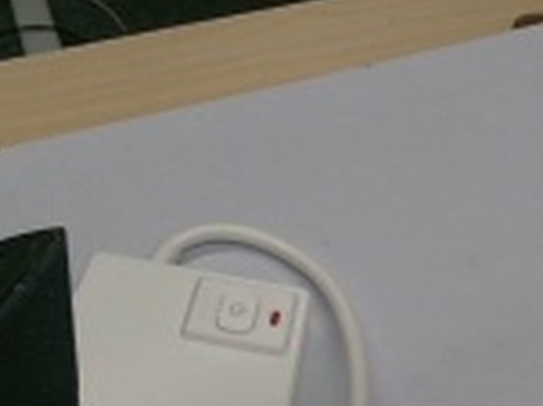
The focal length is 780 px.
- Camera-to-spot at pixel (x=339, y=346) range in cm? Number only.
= 30.1
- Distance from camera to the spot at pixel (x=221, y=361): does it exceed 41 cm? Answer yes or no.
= No.
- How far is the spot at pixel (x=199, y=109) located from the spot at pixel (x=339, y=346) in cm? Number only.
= 15.8
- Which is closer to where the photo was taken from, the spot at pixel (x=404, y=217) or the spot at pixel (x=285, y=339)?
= spot at pixel (x=285, y=339)
